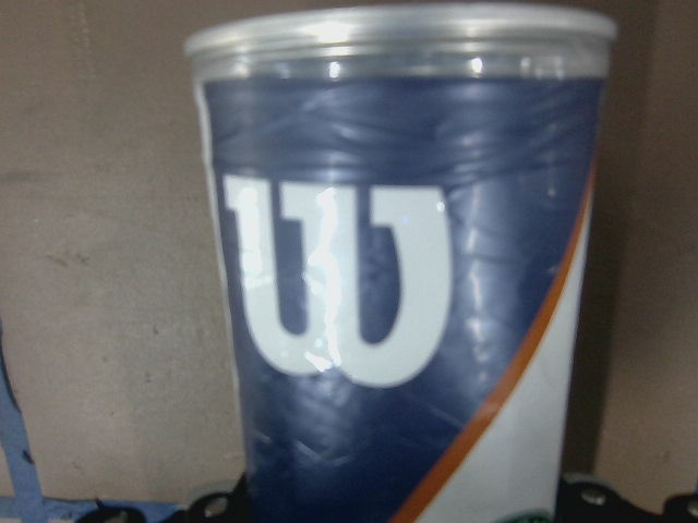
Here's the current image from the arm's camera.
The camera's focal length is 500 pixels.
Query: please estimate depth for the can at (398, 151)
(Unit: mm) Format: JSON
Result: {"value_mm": 108}
